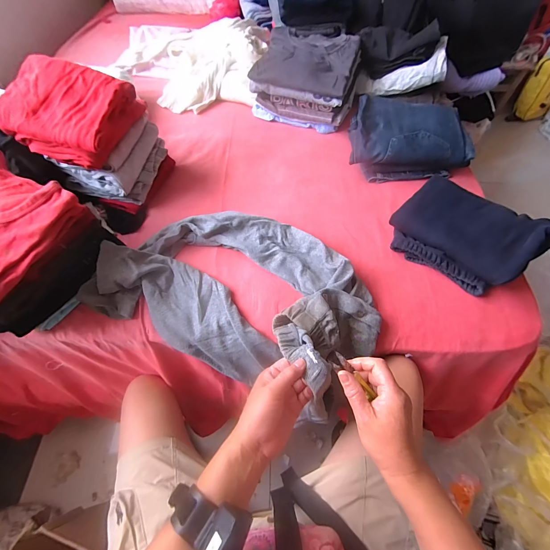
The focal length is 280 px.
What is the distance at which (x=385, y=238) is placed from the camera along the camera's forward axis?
61.8 cm

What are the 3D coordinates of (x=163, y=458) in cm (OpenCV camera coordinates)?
(-18.9, 31.1, 46.9)

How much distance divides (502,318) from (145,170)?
31.81 inches

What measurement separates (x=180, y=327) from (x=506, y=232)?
0.638m

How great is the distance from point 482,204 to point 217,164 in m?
0.628

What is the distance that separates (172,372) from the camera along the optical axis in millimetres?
582

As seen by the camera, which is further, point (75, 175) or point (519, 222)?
point (75, 175)

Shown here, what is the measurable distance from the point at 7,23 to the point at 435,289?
5.150ft

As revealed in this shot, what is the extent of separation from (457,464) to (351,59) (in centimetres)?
117.1

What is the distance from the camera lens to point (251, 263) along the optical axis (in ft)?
1.906

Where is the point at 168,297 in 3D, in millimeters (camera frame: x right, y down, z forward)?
(-207, 43, 537)

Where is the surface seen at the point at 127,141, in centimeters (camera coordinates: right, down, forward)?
(-32.2, -29.2, 60.7)

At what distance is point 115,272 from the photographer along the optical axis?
0.518m

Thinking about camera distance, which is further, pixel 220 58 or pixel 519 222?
pixel 220 58

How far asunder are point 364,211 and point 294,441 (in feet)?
2.530

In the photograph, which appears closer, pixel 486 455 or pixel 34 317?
pixel 34 317

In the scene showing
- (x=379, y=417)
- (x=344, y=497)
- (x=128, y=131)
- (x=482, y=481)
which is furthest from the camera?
(x=482, y=481)

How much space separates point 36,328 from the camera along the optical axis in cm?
50.6

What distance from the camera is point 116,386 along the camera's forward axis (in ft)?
2.090

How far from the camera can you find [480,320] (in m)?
0.524

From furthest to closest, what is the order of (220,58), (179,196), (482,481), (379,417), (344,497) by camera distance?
1. (220,58)
2. (482,481)
3. (179,196)
4. (344,497)
5. (379,417)

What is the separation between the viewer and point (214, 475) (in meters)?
0.303

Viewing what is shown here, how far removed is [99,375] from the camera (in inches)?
24.21
